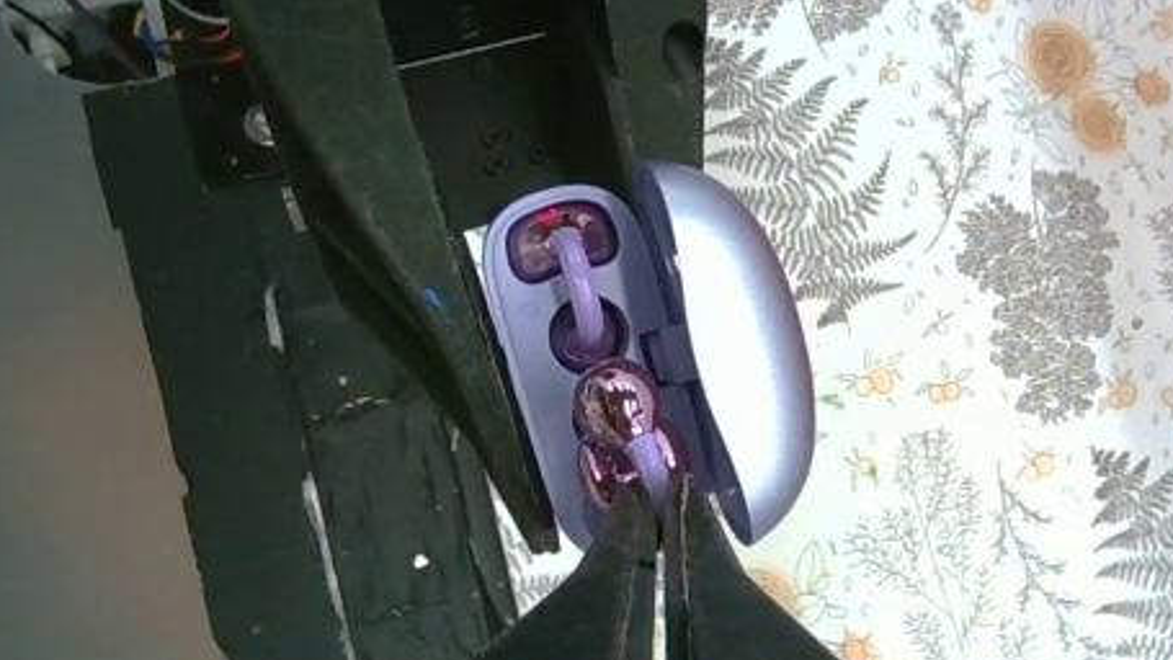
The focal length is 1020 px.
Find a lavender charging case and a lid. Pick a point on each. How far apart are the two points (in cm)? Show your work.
Lavender charging case: pixel (692, 277), depth ≈ 14.7 cm
Lid: pixel (733, 310), depth ≈ 14.9 cm
Difference across the image ≈ 0.8 cm
Depth difference = 14.9 - 14.7 = 0.2 cm
Distance = √(difference across the image² + depth difference²) = √(0.8² + 0.2²) = 0.8 cm
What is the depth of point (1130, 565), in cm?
51.2
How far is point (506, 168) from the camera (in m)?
0.22
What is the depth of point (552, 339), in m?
0.17
